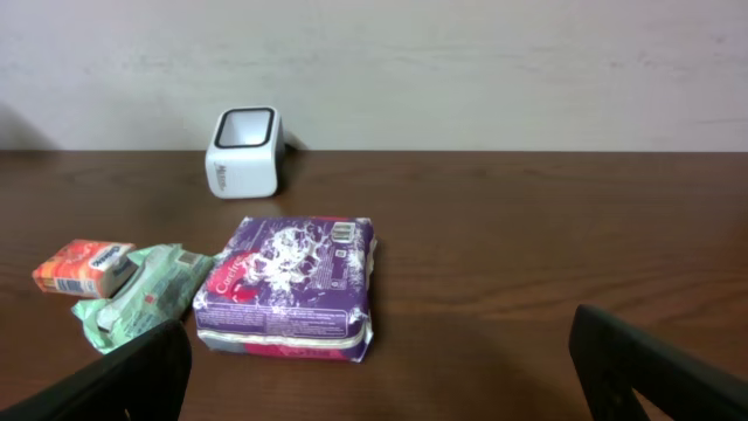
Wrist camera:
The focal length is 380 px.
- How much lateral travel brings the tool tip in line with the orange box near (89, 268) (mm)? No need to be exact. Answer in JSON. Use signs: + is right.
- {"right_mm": -250}
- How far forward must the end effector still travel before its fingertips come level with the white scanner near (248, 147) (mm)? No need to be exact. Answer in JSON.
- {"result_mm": 381}
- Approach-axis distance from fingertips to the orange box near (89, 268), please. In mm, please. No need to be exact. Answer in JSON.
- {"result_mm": 207}
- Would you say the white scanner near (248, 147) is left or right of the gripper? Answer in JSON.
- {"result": "left"}
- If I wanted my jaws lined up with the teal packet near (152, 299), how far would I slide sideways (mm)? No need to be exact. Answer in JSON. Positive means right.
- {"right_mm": -170}
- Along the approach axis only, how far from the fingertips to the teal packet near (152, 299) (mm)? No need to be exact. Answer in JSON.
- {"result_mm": 163}
